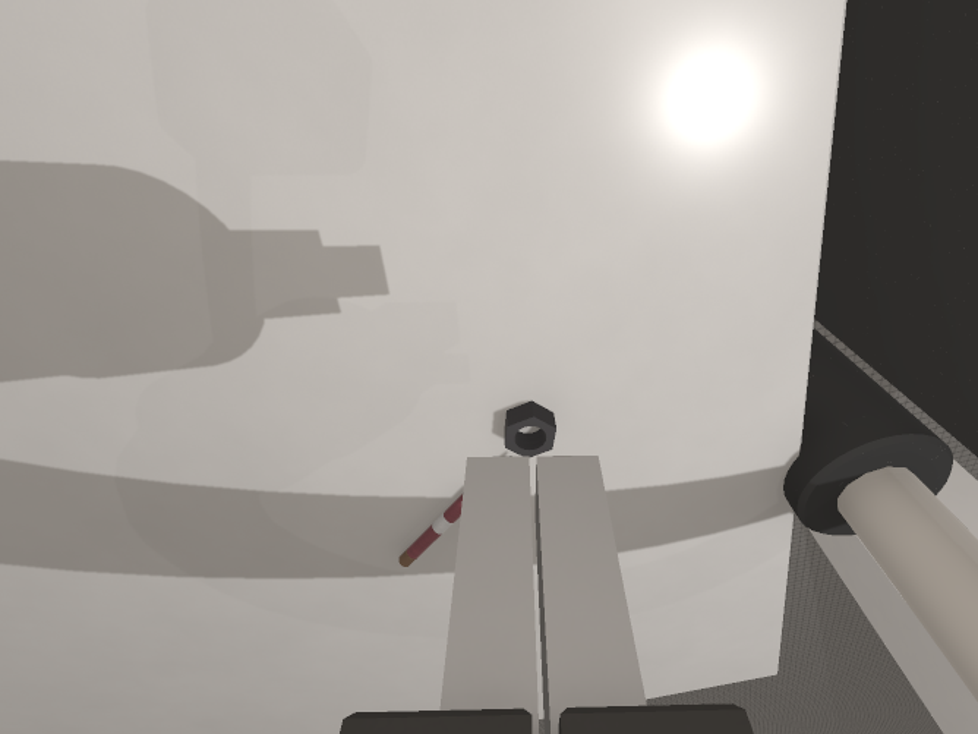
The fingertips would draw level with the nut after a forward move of 4.5 inches.
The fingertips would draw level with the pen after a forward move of 4.2 inches.
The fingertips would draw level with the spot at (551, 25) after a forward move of 4.9 inches.
